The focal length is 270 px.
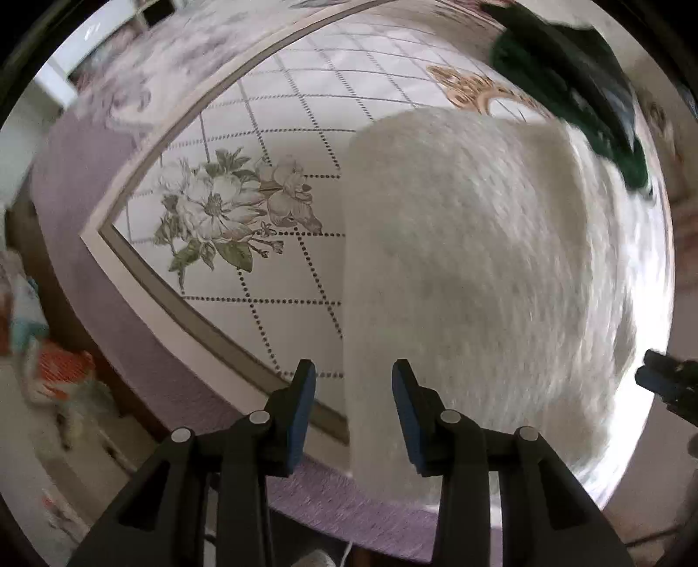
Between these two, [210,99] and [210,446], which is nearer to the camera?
[210,446]

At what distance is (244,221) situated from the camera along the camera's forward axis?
190mm

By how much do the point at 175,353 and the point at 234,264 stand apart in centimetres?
9.2

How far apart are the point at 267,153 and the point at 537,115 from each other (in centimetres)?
34.7

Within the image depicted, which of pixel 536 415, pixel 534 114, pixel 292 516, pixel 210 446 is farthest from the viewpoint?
pixel 534 114

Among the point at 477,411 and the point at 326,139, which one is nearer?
the point at 477,411

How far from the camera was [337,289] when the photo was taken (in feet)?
0.62

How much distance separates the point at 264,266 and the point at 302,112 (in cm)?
15.5

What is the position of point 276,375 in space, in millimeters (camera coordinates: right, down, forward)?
(-51, 53, 179)

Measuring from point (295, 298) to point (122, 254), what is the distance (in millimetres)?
190

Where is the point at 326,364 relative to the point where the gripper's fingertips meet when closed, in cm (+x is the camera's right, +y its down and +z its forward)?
(-1.7, 1.1, 5.2)

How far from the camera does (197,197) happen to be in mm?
193

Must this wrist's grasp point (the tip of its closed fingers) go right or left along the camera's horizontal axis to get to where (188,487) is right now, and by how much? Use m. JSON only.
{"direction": "left", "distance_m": 0.042}

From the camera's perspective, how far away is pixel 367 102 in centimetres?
21.5

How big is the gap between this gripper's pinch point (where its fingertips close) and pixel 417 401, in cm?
4.9

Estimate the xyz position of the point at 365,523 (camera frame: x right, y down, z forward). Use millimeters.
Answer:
(13, 189, 170)

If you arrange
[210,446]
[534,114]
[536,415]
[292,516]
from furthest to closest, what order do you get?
[534,114] > [292,516] > [536,415] > [210,446]

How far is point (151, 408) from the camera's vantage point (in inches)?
7.18

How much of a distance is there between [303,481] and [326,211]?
8.32 inches

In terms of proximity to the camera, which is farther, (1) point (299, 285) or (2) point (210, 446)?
(1) point (299, 285)

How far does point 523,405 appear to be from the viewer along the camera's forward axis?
4.84 inches

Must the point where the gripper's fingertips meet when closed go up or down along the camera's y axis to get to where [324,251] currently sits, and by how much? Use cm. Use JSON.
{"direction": "up", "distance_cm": 6.8}

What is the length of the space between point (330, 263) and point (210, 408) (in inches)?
5.91

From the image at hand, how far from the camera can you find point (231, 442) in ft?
0.21

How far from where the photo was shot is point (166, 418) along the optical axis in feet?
0.60

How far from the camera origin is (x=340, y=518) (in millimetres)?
170

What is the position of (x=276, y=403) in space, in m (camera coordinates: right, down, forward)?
(-0.026, 0.037, 0.088)
